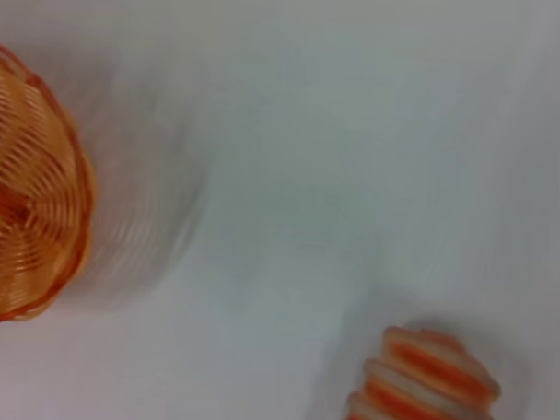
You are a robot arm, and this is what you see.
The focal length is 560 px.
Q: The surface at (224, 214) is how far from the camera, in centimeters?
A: about 29.7 cm
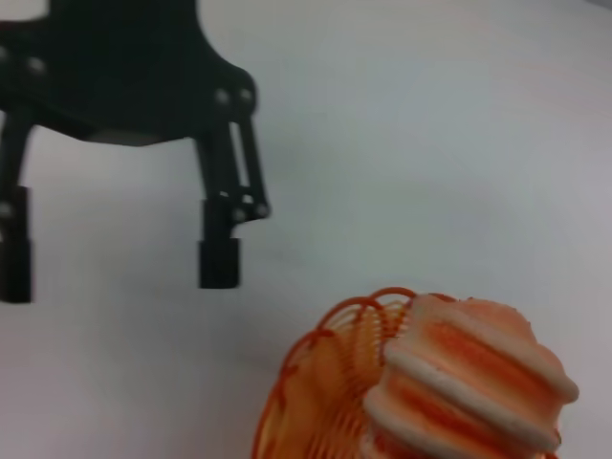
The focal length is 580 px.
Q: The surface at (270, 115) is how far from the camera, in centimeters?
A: about 39.4 cm
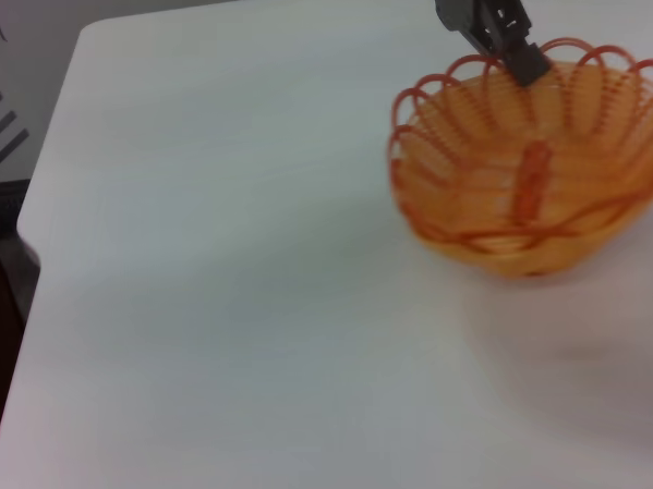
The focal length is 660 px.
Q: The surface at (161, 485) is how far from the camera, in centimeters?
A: about 27.0 cm
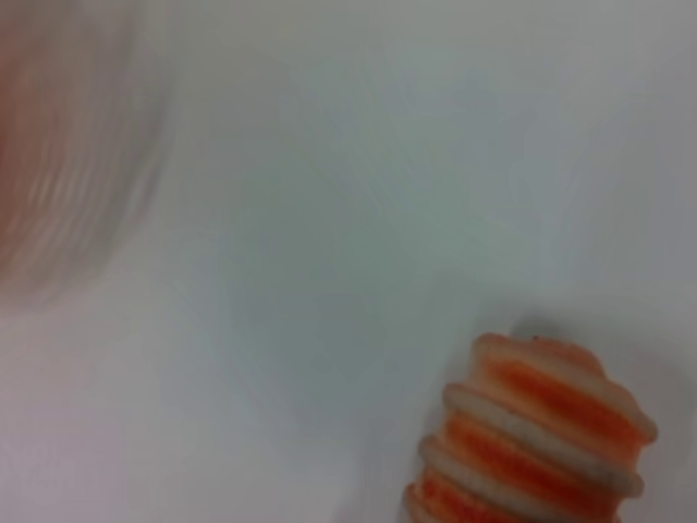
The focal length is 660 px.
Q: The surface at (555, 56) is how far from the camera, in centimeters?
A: about 22.2 cm
